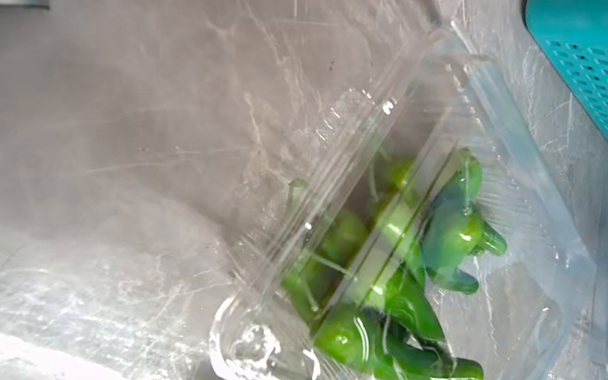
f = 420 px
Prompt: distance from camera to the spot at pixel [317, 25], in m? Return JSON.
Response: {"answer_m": 0.178}

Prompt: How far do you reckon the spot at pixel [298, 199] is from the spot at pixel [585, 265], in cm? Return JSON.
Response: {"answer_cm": 30.3}

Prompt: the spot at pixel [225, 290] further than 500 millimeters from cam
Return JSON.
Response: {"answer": false}

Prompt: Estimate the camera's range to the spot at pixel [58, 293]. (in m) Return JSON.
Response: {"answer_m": 0.154}

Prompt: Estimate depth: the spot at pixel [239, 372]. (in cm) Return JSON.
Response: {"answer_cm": 19.2}

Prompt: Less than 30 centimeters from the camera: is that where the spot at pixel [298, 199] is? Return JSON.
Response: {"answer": true}

